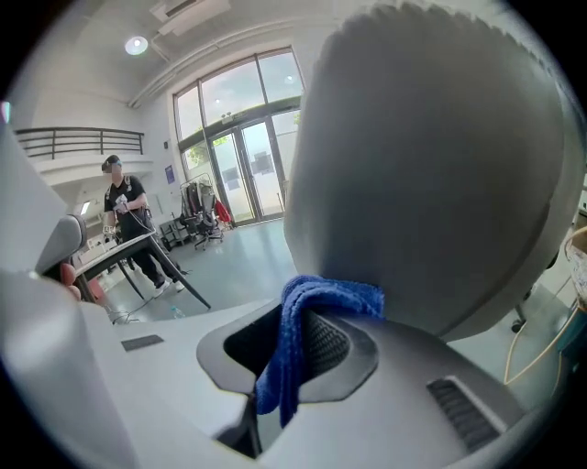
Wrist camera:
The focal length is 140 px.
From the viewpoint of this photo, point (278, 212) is 3.402 m away.
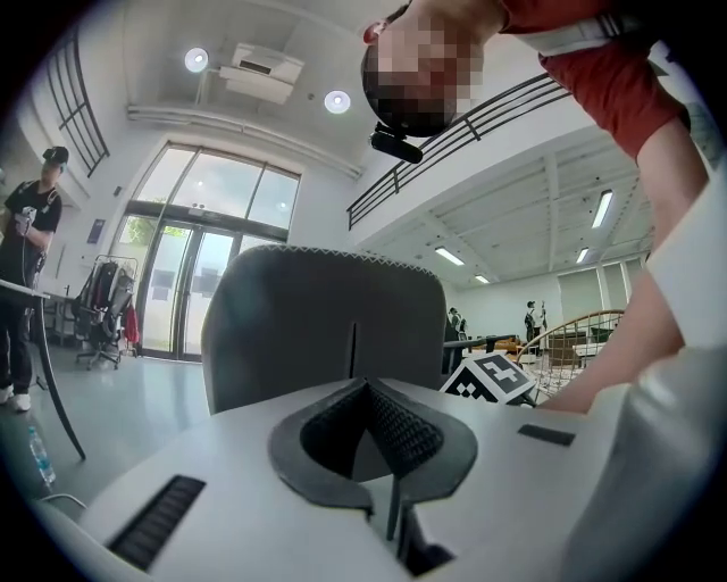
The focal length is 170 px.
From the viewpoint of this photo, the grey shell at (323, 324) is 0.179 m away.
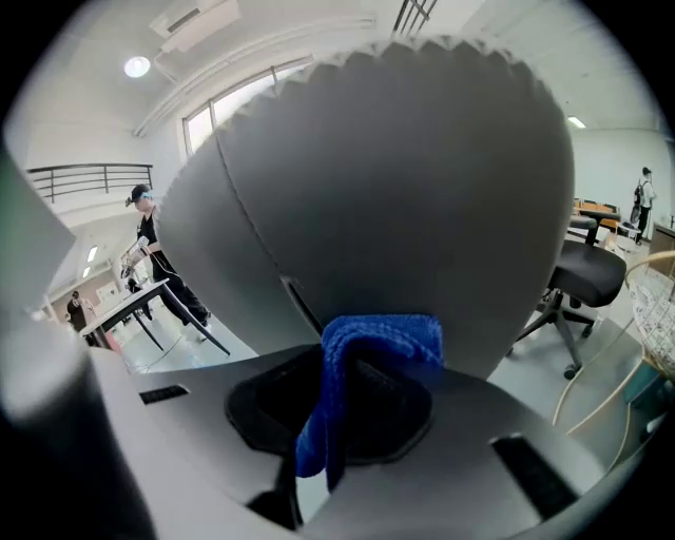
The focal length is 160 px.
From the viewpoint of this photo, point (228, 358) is 1.064 m away.
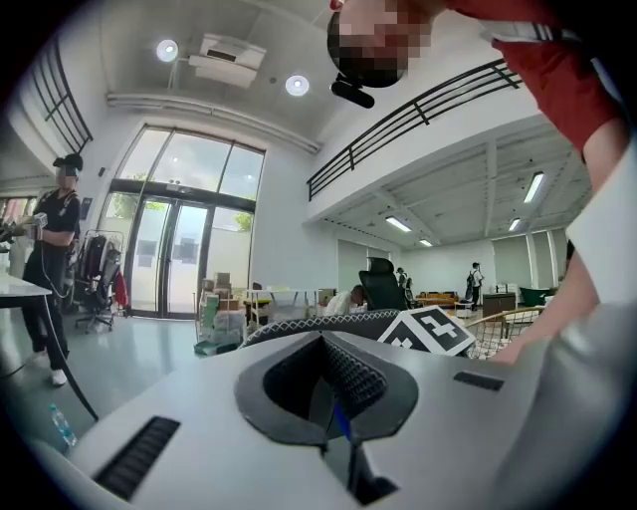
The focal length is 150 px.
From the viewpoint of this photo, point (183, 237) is 2.410 m away.
